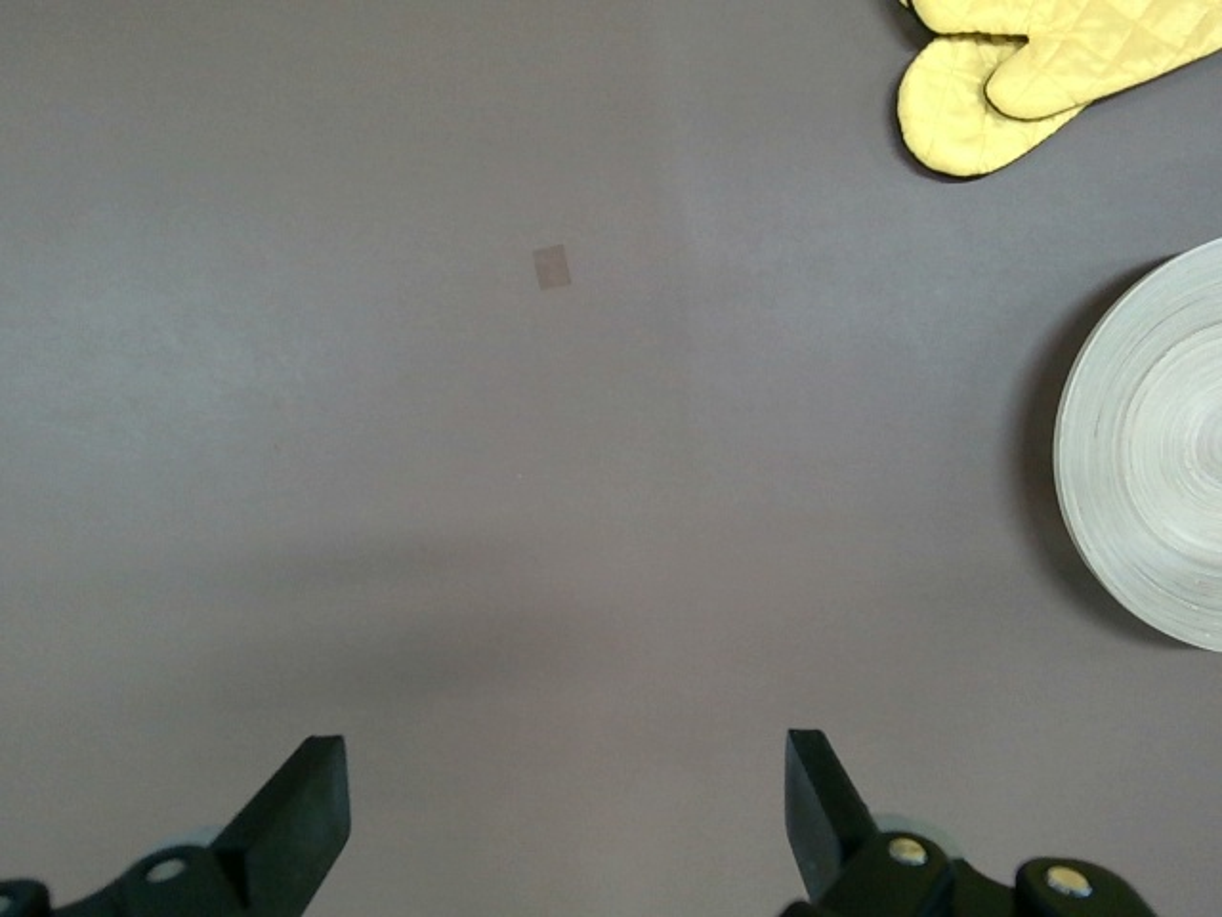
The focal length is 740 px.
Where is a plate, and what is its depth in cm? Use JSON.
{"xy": [1138, 419], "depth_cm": 53.0}
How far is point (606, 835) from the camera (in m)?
0.589
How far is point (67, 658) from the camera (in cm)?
58.7
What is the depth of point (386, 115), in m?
0.541
